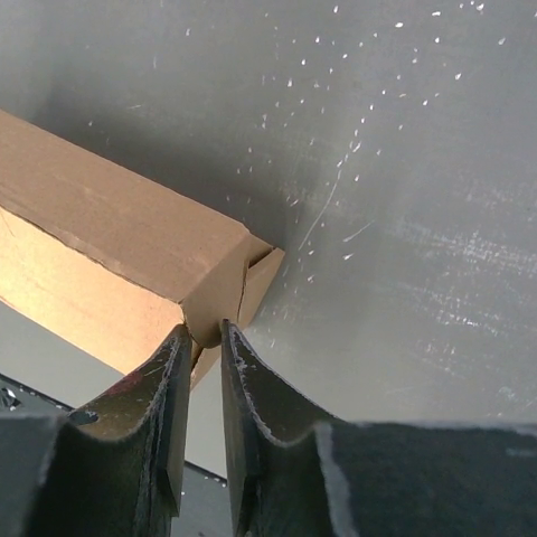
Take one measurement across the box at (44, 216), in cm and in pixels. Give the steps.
Actual span ≈ 7.4 cm
Endpoints: (4, 303), (77, 148)
Apparent span = √((77 - 4)² + (303 - 148)²) = 171 px
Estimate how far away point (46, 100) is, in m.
0.272
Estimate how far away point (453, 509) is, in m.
0.030
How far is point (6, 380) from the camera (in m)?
0.325
